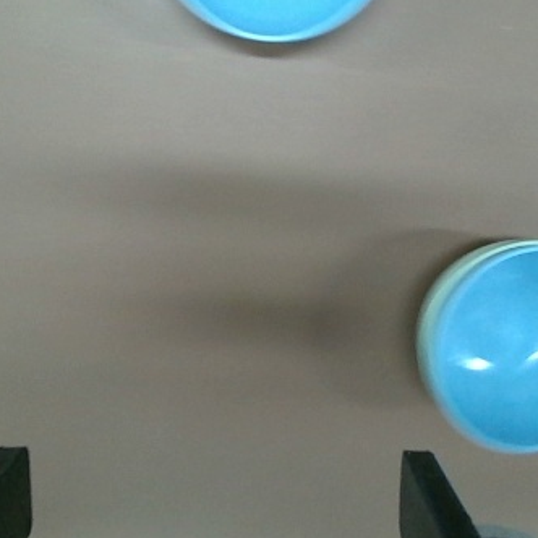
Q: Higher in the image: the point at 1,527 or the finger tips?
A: the finger tips
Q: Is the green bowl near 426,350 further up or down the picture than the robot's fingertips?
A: up
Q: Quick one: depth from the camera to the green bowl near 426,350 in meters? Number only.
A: 0.424
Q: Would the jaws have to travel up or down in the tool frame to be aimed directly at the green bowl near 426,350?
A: down
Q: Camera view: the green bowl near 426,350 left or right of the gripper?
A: right
